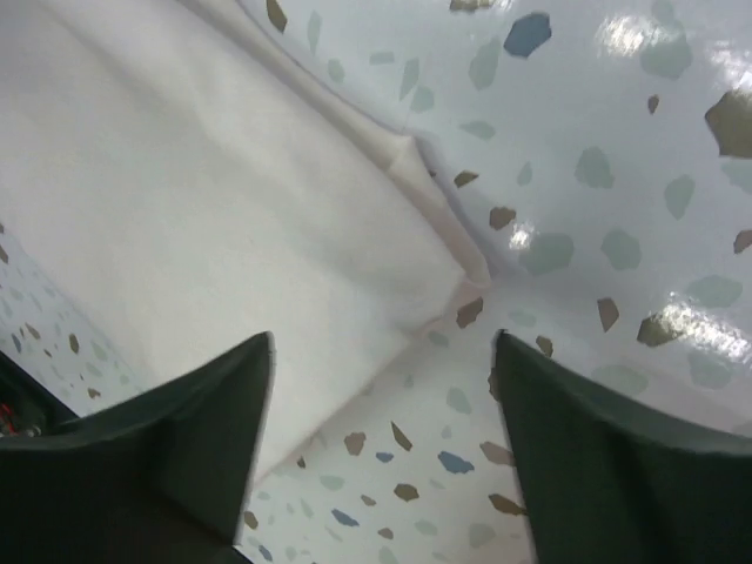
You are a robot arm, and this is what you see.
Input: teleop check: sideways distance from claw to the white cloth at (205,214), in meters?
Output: Just about 0.096 m left.
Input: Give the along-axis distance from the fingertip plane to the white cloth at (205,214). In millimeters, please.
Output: 107 mm or so.
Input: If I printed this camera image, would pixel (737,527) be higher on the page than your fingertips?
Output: No.
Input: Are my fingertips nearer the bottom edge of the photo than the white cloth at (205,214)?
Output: Yes.
